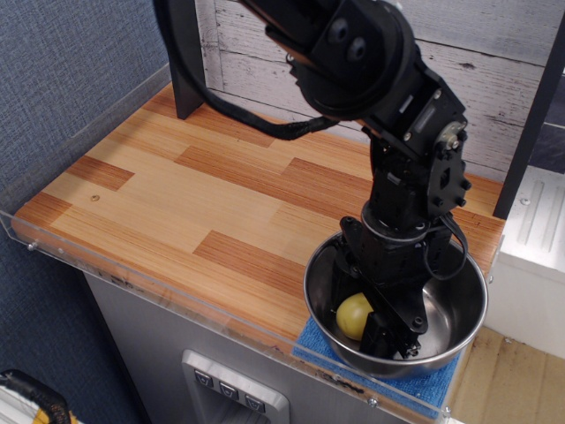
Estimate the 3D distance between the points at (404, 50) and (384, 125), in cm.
4.2
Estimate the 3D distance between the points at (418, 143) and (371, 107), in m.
0.055
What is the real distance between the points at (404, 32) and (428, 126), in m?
0.058
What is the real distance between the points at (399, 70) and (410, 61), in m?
0.006
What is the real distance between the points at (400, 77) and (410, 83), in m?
0.033
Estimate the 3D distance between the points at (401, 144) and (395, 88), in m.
0.046
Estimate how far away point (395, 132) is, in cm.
24.4
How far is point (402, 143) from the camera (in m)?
0.241
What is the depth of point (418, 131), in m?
0.243
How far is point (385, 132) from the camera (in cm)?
23.6
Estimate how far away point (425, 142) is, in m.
0.253
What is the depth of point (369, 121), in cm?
22.8
